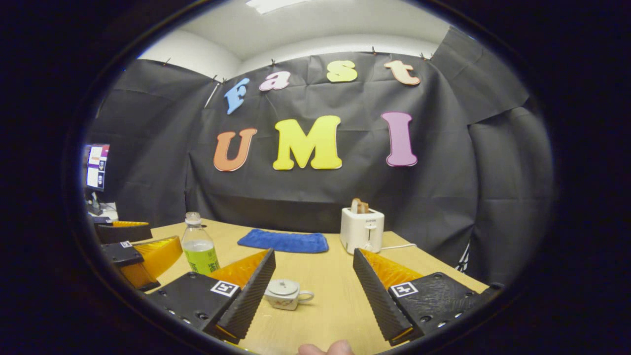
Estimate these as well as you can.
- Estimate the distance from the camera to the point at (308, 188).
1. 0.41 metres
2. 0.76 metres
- 2
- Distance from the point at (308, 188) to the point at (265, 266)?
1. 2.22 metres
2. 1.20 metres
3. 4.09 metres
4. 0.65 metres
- 4
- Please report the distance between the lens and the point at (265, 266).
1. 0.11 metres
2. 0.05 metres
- 1
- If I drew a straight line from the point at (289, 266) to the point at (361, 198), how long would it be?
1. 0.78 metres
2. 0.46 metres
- 2
